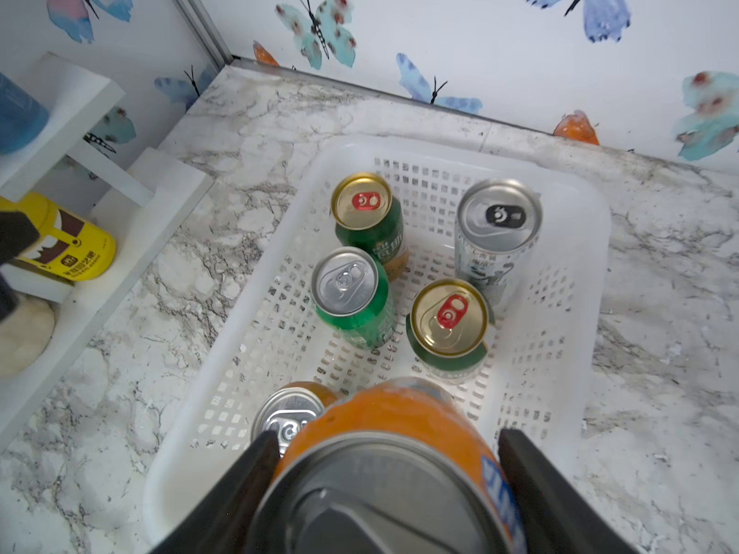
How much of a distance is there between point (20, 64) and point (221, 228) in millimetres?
327

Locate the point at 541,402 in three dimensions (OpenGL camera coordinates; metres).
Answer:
(0.126, -0.086, -0.221)

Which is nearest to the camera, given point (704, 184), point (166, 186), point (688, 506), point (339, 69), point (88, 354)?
point (688, 506)

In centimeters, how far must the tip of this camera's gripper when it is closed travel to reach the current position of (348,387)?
23.9

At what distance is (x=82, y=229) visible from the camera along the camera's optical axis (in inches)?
15.36

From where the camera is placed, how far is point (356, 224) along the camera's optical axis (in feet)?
0.85

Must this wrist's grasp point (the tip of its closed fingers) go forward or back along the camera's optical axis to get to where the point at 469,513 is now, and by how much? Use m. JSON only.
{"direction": "back", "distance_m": 0.035}

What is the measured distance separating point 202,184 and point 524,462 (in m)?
0.51

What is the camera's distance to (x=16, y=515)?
34.8 cm

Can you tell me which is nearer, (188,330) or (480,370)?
(480,370)

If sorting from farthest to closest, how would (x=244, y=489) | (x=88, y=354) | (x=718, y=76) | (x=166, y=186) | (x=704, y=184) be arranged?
1. (x=166, y=186)
2. (x=88, y=354)
3. (x=704, y=184)
4. (x=718, y=76)
5. (x=244, y=489)

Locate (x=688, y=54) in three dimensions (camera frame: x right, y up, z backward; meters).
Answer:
(0.308, 0.201, -0.283)

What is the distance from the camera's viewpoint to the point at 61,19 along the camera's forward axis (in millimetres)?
447

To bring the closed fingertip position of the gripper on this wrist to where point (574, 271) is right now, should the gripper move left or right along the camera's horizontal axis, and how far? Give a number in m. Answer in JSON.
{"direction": "right", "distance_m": 0.157}

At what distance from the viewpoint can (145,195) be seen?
1.510 feet

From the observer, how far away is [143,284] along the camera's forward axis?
43.1 cm

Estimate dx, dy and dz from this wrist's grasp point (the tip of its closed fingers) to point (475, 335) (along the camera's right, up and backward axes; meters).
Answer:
(0.067, 0.013, -0.112)

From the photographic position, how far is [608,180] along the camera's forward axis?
354 mm

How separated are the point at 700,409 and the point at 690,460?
0.138ft

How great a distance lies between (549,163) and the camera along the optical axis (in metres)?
0.38

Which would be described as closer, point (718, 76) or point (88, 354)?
point (718, 76)

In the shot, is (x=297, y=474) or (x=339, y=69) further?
(x=339, y=69)

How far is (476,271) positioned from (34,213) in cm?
45.4

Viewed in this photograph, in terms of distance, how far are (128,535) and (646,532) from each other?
0.47 meters

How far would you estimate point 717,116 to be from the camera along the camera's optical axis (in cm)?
30.3

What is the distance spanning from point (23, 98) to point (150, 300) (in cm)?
22.2

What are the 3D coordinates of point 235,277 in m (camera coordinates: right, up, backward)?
(-0.171, -0.001, -0.407)
